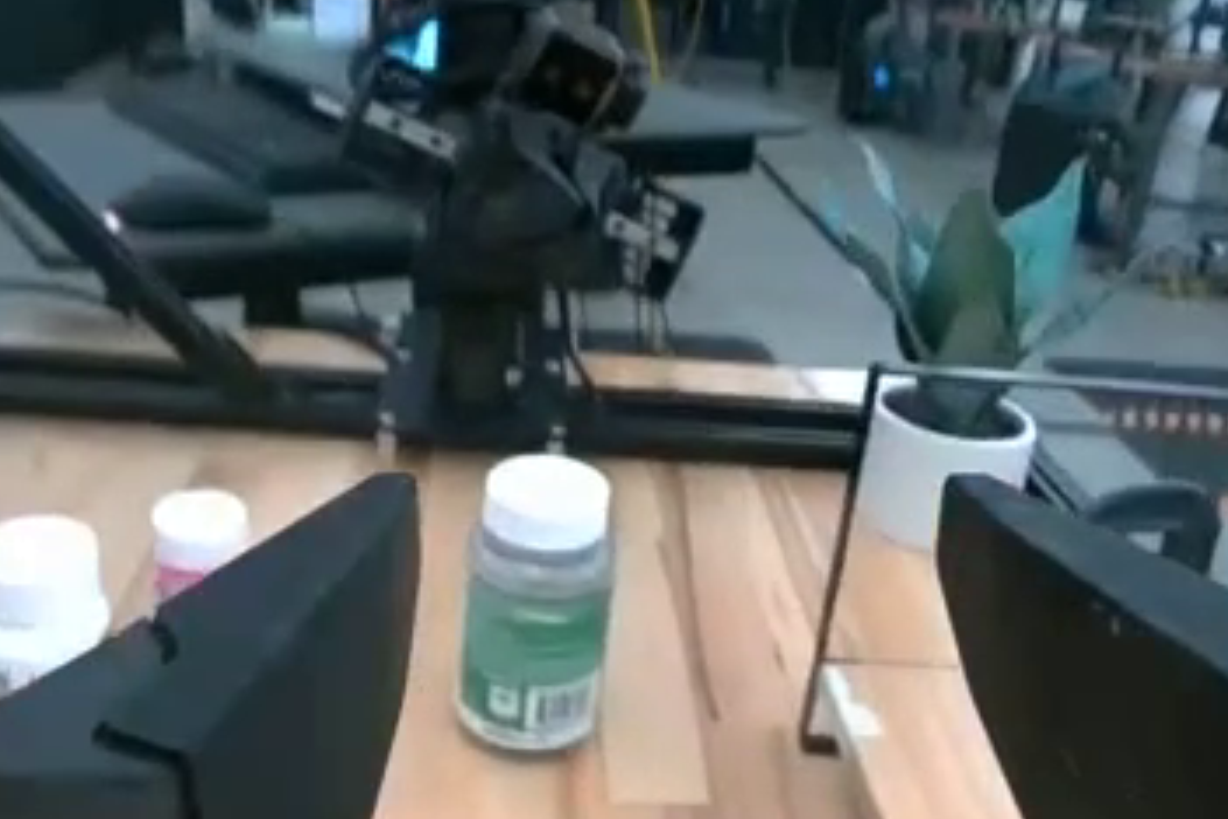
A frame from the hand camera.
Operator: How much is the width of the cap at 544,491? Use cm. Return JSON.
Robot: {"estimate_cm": 4.7}
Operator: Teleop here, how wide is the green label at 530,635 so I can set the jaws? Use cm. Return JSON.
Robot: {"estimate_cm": 5.4}
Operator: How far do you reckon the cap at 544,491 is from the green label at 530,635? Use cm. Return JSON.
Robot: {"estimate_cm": 5.6}
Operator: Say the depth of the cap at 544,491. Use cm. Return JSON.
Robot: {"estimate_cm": 45.1}
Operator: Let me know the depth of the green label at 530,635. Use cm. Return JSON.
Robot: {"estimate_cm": 44.6}
